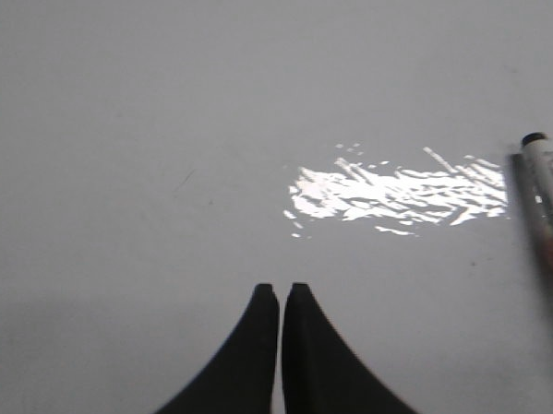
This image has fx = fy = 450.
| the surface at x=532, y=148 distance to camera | 0.252 m |
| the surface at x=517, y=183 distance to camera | 0.256 m |
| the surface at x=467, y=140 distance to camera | 0.266 m |
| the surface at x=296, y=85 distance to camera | 0.279 m |
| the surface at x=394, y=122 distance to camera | 0.270 m |
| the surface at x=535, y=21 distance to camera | 0.304 m |
